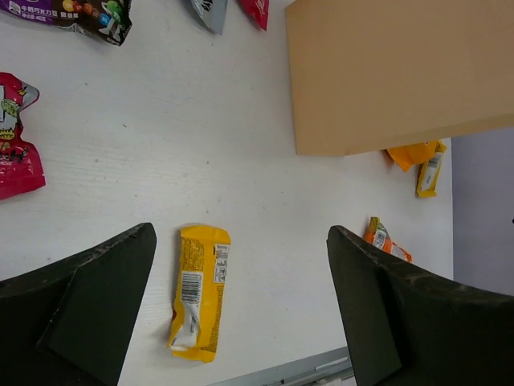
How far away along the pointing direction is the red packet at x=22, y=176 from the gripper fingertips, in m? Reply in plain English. That'd be 0.081 m.
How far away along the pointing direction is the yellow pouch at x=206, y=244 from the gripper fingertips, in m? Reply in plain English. That'd be 0.086 m.
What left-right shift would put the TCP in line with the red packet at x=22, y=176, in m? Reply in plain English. From here, 0.171 m left.
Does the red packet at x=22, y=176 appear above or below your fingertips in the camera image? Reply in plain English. The red packet at x=22, y=176 appears above the fingertips in the camera image.
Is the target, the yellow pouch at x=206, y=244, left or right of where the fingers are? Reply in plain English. Should be left.
